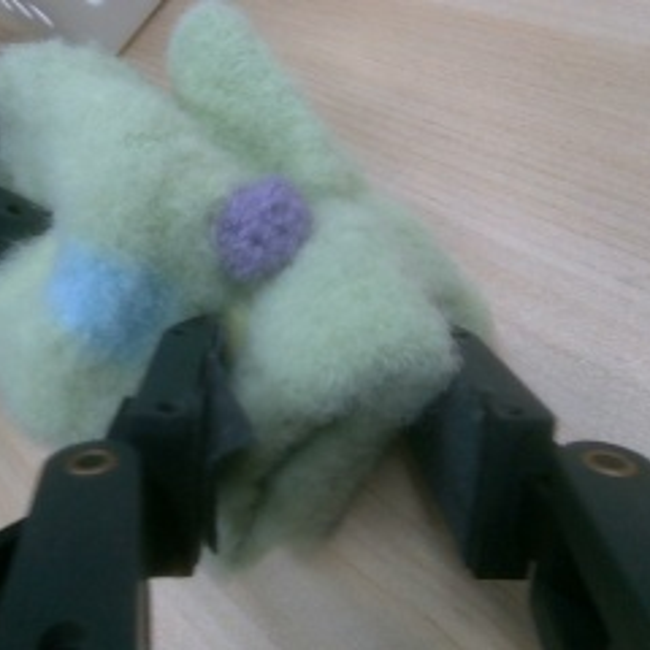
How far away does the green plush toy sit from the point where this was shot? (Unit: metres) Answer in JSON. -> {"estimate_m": 0.094}
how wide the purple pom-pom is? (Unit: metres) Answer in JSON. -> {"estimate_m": 0.016}
